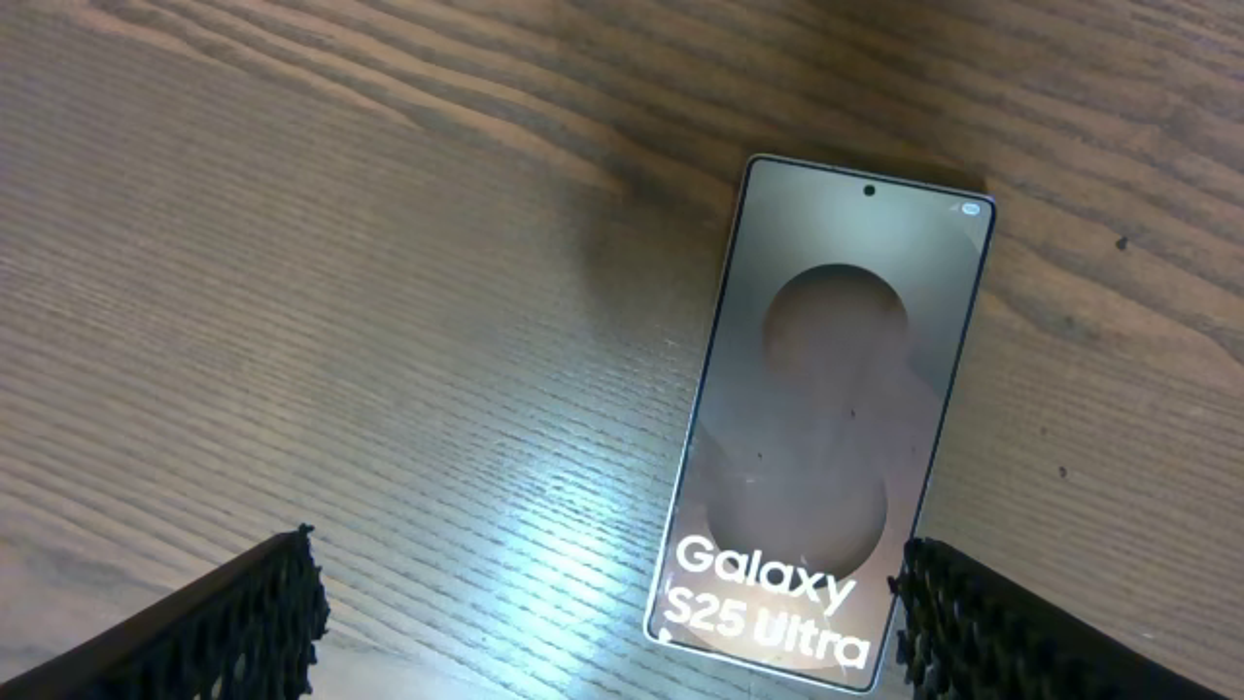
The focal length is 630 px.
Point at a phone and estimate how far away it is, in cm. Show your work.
Pixel: (858, 244)
Edges: (698, 393), (935, 447)
Apparent size = sqrt((935 - 698)^2 + (447 - 393)^2) = 243 px
Actual size ≈ 7.5 cm
Depth = focal length * actual size / apparent size = 630 * 7.5 / 243 = 19.4 cm
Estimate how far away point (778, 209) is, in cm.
19.4
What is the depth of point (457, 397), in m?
0.22
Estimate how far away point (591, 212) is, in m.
0.21
